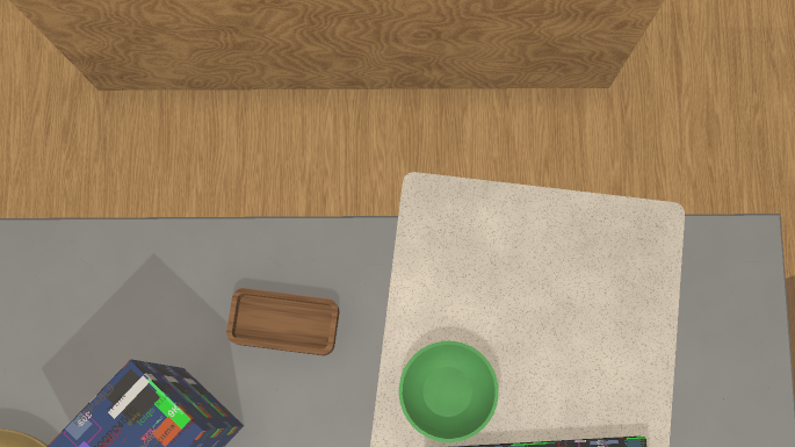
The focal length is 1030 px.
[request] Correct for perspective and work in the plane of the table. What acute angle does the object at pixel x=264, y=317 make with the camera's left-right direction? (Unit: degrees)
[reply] approximately 7°
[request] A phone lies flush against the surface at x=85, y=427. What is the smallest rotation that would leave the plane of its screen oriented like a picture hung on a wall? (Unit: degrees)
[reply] approximately 90°
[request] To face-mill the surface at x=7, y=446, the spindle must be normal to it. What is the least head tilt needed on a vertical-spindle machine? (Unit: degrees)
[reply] approximately 37°
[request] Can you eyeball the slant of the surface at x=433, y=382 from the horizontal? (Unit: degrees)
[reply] approximately 0°
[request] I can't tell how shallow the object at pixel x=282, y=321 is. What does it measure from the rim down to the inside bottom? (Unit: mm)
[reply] approximately 16 millimeters
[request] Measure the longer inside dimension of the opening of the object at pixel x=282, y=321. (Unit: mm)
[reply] approximately 82 millimeters
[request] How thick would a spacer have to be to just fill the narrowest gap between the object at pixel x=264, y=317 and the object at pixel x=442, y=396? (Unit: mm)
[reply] approximately 63 millimeters
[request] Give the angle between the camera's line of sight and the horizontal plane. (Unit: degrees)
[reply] approximately 80°
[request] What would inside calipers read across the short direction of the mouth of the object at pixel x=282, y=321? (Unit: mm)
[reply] approximately 38 millimeters
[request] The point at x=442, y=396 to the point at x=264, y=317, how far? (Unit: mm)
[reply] approximately 168 millimeters
